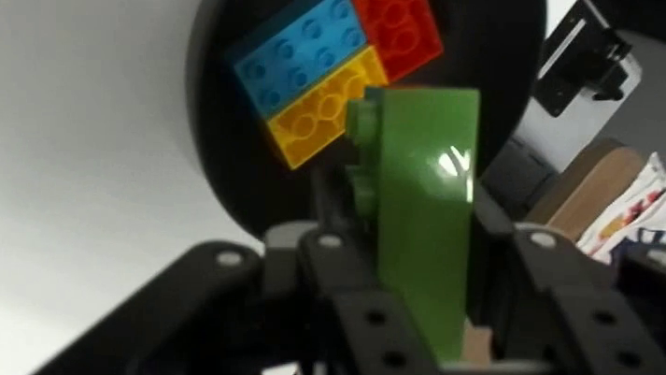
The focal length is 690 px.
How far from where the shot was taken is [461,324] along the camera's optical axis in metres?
0.15

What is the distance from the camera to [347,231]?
0.14 meters

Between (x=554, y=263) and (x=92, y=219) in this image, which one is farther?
(x=92, y=219)

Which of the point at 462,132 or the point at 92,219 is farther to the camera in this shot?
the point at 92,219

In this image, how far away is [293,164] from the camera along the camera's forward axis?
338mm

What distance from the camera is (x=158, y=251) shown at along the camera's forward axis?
1.171 feet

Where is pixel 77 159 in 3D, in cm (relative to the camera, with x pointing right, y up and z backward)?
(-12.0, 1.3, -31.3)

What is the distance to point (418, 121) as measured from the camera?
151 millimetres

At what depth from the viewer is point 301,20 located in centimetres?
29.6

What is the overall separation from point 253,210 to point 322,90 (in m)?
0.07

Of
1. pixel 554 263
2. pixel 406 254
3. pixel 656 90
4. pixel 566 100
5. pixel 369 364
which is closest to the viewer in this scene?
pixel 369 364

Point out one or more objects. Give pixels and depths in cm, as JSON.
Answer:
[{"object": "studded green block", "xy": [429, 209], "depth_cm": 15.3}]

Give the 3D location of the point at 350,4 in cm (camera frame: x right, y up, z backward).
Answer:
(0.7, 8.1, -30.3)

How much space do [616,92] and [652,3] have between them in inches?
11.05

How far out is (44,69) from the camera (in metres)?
0.29

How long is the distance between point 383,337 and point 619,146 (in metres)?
0.59

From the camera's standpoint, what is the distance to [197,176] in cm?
34.8

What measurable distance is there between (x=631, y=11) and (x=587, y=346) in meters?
1.34
